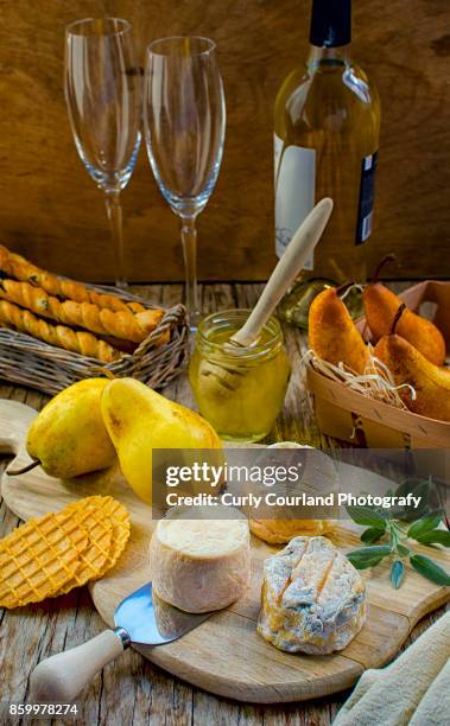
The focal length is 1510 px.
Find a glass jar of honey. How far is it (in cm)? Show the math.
Location: (239, 376)
Endpoints: (229, 310), (248, 441)
Apparent size = √((248 − 229)² + (441 − 310)²) = 132 px
Actual size ≈ 9.3 cm
Distance from the camera = focal length × actual size / apparent size = 1510 × 9.3 / 132 = 106.4 cm
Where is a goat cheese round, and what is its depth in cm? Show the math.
Location: (201, 558)
Endpoints: (179, 607), (223, 507)
Apparent size = √((223 − 179)² + (607 − 507)²) = 109 px
Actual size ≈ 6.5 cm
Distance from the camera = focal length × actual size / apparent size = 1510 × 6.5 / 109 = 90.0 cm
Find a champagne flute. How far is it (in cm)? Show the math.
Location: (184, 134)
Endpoints: (179, 37), (194, 326)
Apparent size = √((194 − 179)² + (326 − 37)²) = 289 px
Actual size ≈ 21.2 cm
Distance from the camera = focal length × actual size / apparent size = 1510 × 21.2 / 289 = 110.8 cm
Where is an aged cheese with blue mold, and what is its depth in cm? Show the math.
Location: (311, 598)
Endpoints: (310, 537), (311, 653)
Apparent size = √((311 − 310)² + (653 − 537)²) = 116 px
Actual size ≈ 6.6 cm
Distance from the camera = focal length × actual size / apparent size = 1510 × 6.6 / 116 = 85.9 cm
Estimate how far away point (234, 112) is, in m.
1.23
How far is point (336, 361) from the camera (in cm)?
104.9
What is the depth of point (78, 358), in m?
1.10
